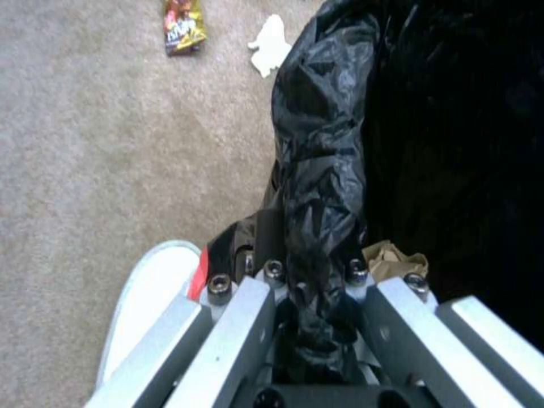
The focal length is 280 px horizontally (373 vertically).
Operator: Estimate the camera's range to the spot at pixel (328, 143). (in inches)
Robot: 4.2 in
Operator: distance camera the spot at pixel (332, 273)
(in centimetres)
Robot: 9.1 cm
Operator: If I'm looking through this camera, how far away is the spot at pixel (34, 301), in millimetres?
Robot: 301 mm
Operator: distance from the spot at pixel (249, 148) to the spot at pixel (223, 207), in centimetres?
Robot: 9.4 cm
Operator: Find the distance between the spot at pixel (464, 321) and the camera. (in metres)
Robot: 0.073 m
